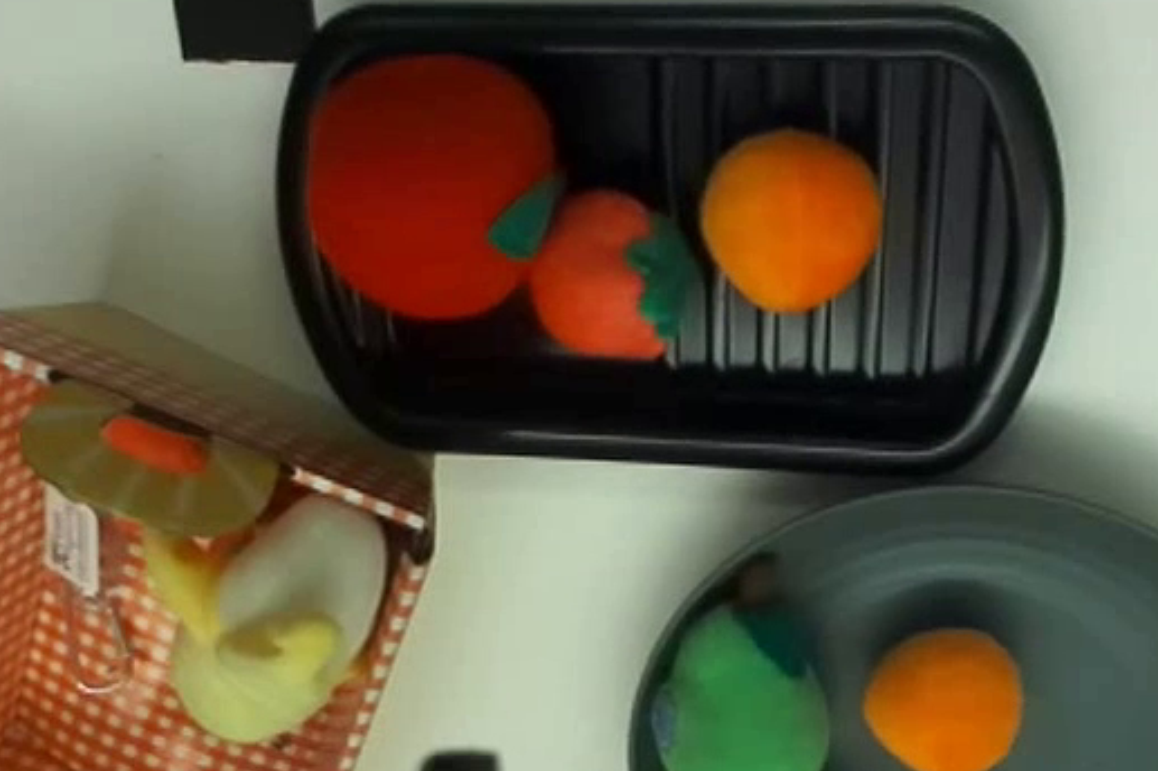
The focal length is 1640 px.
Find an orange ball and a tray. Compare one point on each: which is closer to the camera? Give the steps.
Orange ball: at (787, 193), depth ≈ 51.8 cm
Tray: at (867, 384), depth ≈ 57.4 cm
Depths: 51.8 < 57.4
Closer: orange ball
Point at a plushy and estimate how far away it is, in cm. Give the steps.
Location: (428, 131)
Edge pixels: (432, 54), (432, 319)
Span in the image = 319 - 54 = 265 px
Actual span ≈ 8.1 cm
Depth = focal length × actual span / span in the image = 1640 × 8.1 / 265 = 50.1 cm
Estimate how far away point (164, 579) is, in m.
0.542
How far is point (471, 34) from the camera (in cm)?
52.0
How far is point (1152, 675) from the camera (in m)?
0.617
